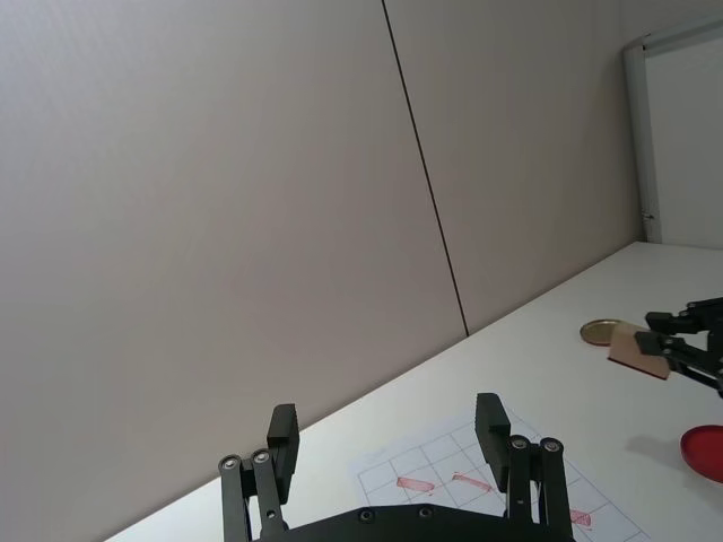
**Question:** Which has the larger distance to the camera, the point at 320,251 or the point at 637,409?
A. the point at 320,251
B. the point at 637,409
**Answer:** A. the point at 320,251

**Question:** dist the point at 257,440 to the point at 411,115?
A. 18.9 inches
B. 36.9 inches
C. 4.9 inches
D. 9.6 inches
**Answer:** A. 18.9 inches

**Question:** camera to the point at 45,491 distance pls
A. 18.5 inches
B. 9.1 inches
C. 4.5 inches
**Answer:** A. 18.5 inches

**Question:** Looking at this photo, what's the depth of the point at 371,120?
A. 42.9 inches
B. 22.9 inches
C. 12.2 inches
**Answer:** B. 22.9 inches

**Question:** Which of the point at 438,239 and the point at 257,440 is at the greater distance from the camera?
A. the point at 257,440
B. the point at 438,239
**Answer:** B. the point at 438,239

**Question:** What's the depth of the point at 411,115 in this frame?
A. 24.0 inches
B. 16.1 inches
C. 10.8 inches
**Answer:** A. 24.0 inches

